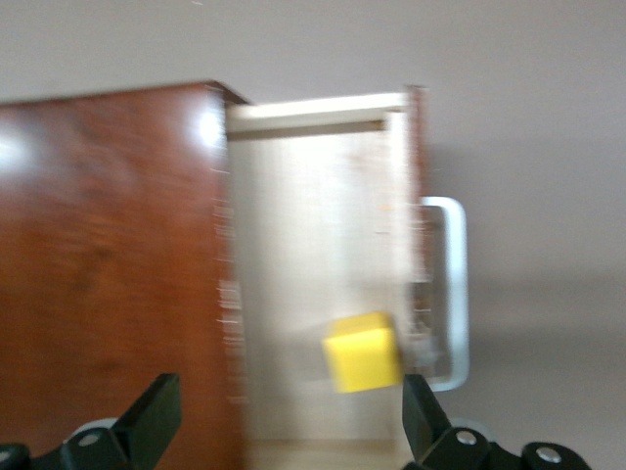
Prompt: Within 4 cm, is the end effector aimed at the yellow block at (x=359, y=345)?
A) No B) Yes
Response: A

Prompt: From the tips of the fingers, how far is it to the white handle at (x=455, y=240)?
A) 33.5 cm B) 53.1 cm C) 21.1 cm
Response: A

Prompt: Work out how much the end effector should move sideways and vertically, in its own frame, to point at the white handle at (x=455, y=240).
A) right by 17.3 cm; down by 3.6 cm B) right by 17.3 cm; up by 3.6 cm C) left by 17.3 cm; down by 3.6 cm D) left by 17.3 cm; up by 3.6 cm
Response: B

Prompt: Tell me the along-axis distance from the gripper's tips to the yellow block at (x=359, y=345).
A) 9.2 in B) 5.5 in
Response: B

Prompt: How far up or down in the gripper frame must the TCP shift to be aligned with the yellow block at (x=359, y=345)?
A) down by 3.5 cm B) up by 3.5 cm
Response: A

